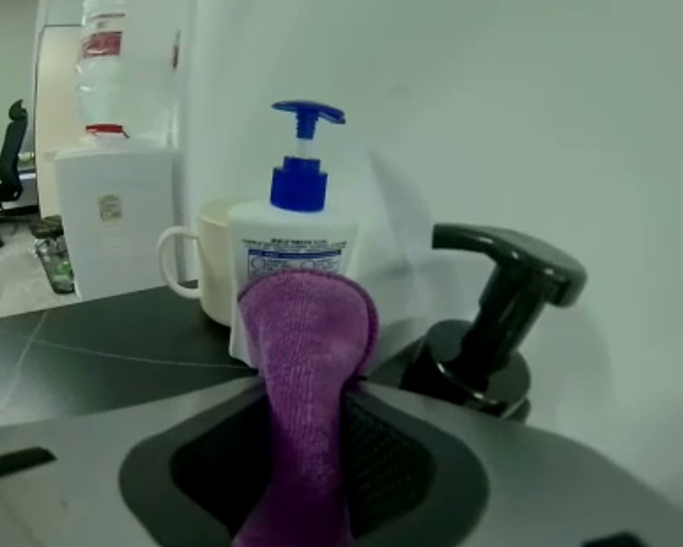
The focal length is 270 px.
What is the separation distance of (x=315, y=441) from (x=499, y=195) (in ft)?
0.41

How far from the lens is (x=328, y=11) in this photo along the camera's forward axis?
14.5cm

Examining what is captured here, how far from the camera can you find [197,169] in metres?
0.44

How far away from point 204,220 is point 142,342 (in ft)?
0.38

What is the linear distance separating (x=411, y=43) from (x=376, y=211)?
0.10m

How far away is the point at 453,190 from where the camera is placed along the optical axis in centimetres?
12.5

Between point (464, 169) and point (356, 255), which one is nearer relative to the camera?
point (464, 169)

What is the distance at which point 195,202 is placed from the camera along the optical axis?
0.48 meters

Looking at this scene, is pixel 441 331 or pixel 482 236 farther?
pixel 441 331

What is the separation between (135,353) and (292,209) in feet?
0.56

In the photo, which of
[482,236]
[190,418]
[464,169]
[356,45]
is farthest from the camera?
[356,45]

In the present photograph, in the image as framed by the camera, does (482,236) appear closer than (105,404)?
Yes

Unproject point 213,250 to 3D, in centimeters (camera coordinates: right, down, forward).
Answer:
(-9.0, -1.5, 17.3)

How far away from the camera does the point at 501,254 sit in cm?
7.9

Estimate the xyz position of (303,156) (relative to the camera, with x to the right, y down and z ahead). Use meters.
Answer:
(-0.019, -0.061, 0.130)

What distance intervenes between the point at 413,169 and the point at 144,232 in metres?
0.71

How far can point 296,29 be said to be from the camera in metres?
0.17

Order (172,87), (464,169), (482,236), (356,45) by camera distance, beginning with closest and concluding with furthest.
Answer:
(482,236), (464,169), (356,45), (172,87)

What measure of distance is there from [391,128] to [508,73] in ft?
0.22

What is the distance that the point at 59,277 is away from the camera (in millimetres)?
979

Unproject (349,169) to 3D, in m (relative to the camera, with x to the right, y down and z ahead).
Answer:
(0.006, -0.070, 0.172)

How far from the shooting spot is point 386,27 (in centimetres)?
12.1

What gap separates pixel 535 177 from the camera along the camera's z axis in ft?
0.32
